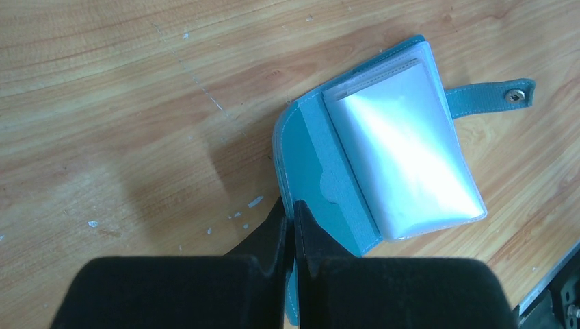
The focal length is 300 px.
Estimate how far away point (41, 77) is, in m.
0.11
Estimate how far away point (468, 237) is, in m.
0.23
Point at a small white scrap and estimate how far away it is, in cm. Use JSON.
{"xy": [258, 199], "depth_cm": 15.2}
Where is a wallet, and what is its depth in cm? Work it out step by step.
Location: (369, 161)
Endpoints: (290, 104), (472, 179)
Apparent span = sqrt((472 - 290)^2 + (179 - 104)^2) = 197 px
Physical span: about 11.1 cm
Distance from the camera = focal length * physical span / apparent span = 300 * 11.1 / 197 = 16.9 cm
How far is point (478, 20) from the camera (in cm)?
21.2
